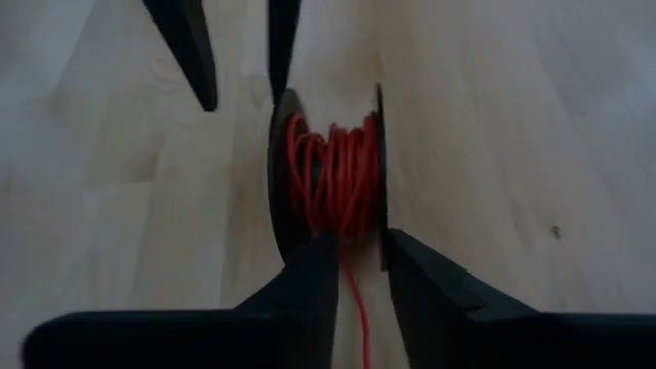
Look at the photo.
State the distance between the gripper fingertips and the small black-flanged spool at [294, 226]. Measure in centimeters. 2.3 centimeters
